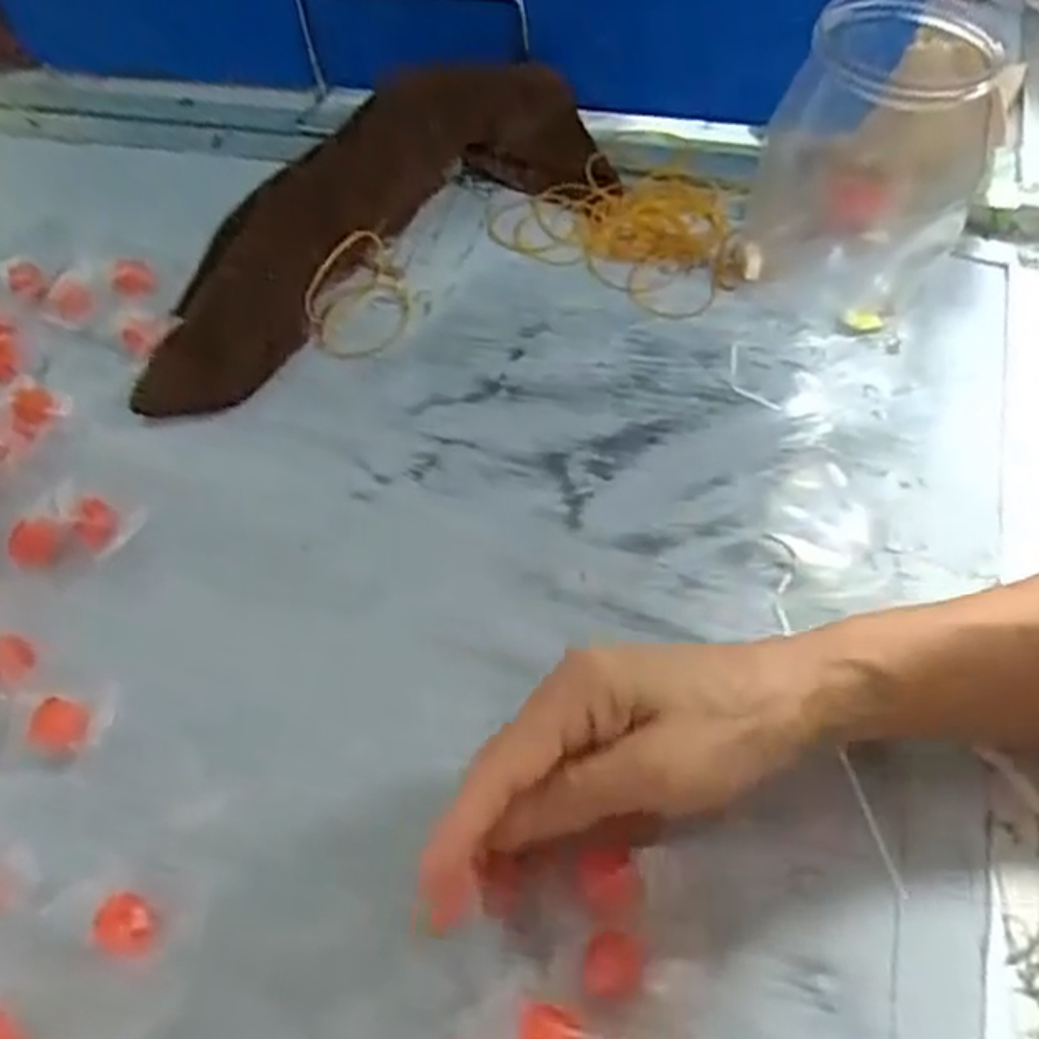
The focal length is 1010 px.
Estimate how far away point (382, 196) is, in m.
0.536
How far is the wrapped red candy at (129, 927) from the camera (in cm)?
35.8
